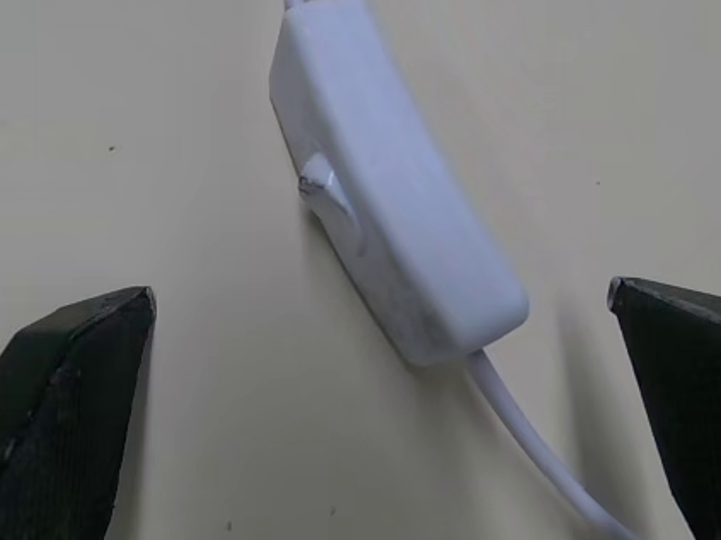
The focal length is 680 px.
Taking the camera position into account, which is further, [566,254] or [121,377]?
[566,254]

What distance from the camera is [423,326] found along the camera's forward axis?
0.095m

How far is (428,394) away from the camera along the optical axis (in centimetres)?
11.4

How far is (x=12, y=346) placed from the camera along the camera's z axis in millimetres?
71

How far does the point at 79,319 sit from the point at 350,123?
0.146ft

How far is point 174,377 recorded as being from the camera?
0.103 metres

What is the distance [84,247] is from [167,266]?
0.044 feet

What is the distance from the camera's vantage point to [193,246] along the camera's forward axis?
10.9 centimetres

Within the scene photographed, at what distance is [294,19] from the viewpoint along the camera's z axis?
0.097 metres

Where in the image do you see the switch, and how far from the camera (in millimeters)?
(392, 220), 92 millimeters

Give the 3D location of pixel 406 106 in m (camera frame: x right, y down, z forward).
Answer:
(0.007, -0.024, 0.096)

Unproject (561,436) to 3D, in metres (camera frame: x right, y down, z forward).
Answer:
(0.034, 0.028, 0.117)

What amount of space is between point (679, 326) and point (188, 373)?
2.73 inches

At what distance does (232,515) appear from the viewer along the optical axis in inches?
3.96

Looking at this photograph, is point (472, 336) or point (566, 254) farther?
point (566, 254)

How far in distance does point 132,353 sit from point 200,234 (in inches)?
1.13

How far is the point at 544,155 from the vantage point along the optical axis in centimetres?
13.5
